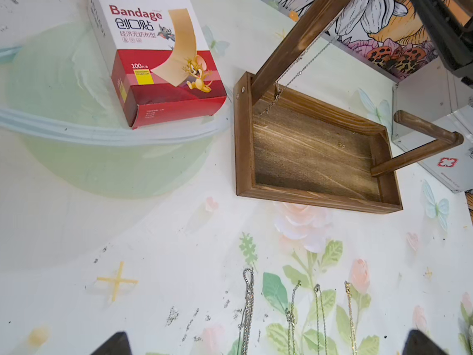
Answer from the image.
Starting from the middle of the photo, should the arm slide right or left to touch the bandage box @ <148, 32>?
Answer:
Left
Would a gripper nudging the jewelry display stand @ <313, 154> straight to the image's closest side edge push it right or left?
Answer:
Right
